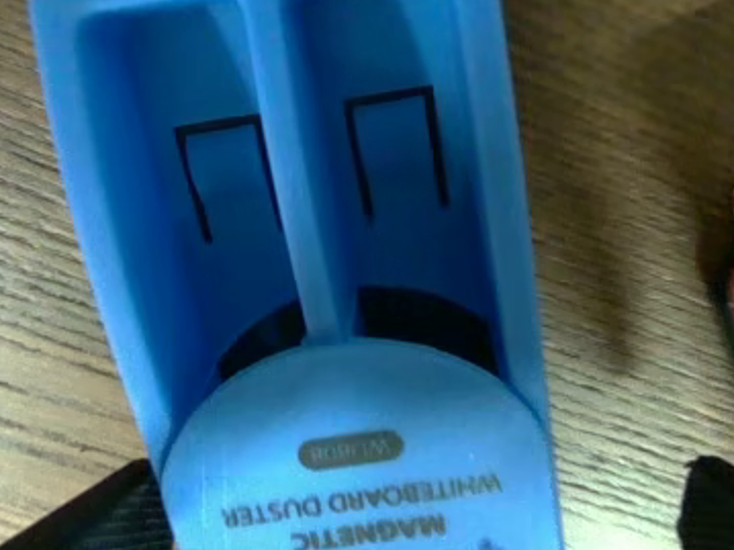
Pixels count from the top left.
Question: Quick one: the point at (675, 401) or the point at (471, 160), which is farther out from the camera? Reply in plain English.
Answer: My answer is the point at (675, 401).

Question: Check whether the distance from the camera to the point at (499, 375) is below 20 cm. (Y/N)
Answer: Y

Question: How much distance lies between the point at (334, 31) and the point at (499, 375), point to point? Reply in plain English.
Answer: Just about 4.7 cm.

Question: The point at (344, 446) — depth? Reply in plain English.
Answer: I'd say 8.2 cm.

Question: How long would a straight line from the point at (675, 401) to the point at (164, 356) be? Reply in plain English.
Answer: approx 8.1 cm

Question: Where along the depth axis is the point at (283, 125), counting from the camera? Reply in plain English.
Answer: Somewhere near 7.5 cm.

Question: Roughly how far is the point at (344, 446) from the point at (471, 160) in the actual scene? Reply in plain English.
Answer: That's roughly 3.8 cm.

